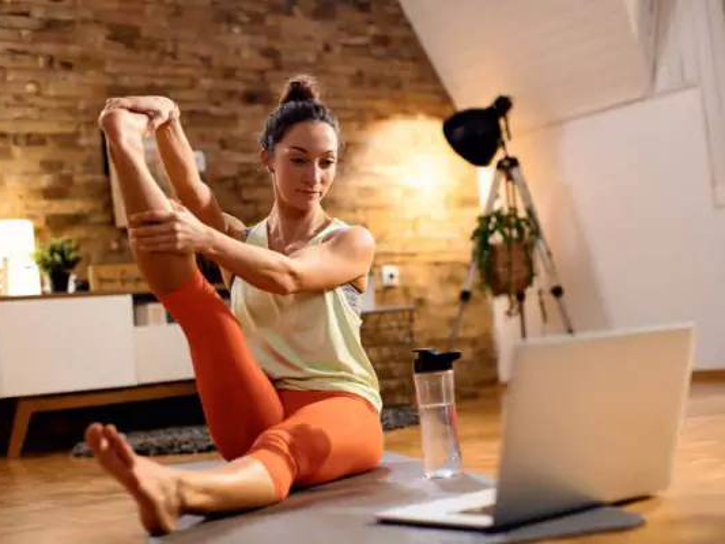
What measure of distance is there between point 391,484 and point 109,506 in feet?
2.73

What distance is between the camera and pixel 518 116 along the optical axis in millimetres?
5790

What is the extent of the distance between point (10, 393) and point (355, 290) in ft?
7.93

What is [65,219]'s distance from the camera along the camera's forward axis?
4.75 meters

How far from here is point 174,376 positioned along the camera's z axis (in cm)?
450

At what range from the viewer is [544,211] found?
569cm

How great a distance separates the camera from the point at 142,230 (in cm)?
171

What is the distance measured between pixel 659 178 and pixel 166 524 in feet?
13.1

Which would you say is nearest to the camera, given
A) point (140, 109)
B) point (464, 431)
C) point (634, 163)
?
point (140, 109)

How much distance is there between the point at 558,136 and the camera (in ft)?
18.3

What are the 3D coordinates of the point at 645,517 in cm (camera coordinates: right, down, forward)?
(47, 40, 164)

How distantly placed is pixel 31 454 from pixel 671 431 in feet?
10.9

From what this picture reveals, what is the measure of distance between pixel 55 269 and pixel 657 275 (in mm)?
2955

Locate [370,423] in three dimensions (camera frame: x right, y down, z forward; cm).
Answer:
(2, 33, 214)

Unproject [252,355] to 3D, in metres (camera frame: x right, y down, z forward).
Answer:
(-0.22, 0.17, 2.00)

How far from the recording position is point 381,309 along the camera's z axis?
5.04 meters

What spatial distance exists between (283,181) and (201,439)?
204 cm

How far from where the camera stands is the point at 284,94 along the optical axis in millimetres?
2265

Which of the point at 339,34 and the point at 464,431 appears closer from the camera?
the point at 464,431

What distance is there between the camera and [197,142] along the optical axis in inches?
201

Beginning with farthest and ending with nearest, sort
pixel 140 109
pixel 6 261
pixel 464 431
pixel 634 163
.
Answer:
1. pixel 634 163
2. pixel 6 261
3. pixel 464 431
4. pixel 140 109

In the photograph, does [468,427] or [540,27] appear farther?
[540,27]

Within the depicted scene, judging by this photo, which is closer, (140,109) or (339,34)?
(140,109)
